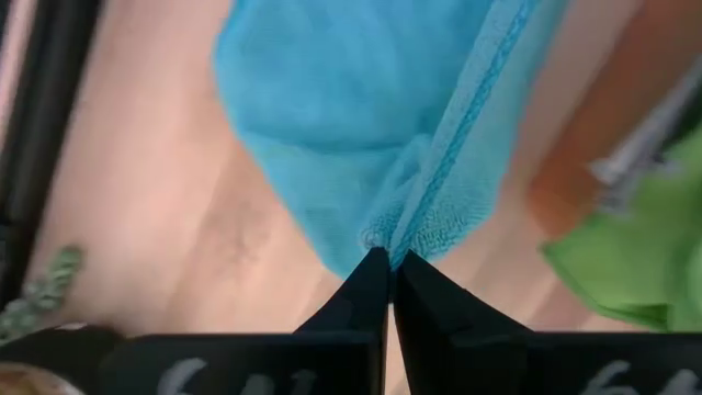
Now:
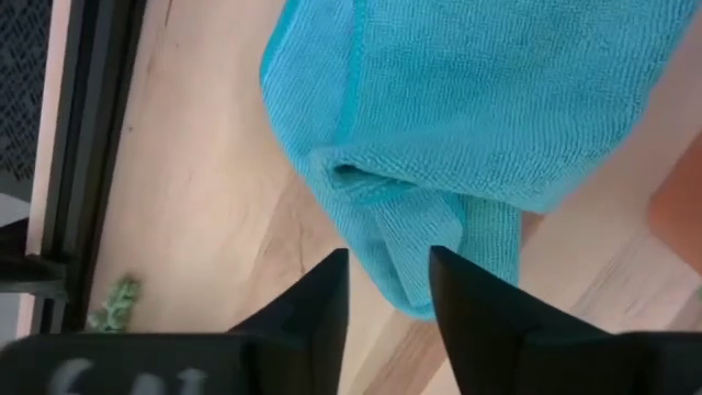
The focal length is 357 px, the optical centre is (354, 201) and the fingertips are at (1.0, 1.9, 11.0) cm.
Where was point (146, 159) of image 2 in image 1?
[98, 135]
